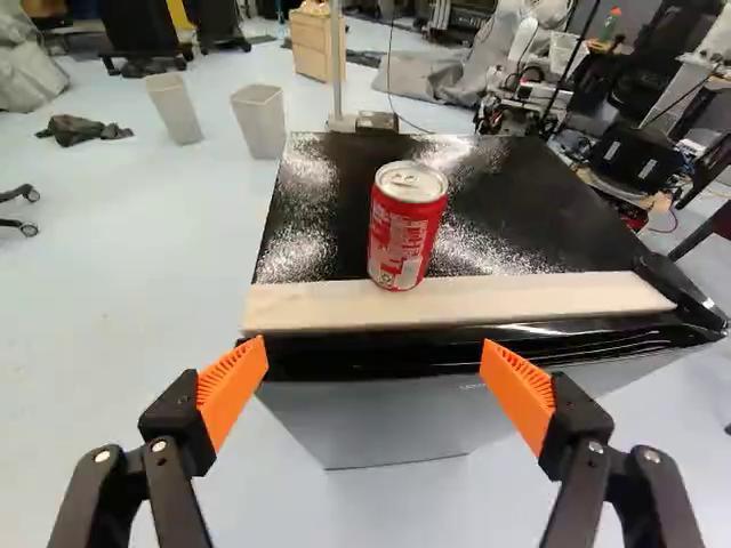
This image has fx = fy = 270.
- If I'm looking through this camera, how far away is the spot at (580, 130)?
- 98.9 inches.
- Give a pixel on the pale wooden strip, and its distance along the optical axis in inches.
- (480, 300), 10.5 inches
- how far the spot at (506, 177) from the spot at (338, 506)
- 37.0 inches.
- How far away from the viewer does the red can sit?
- 8.2 inches.
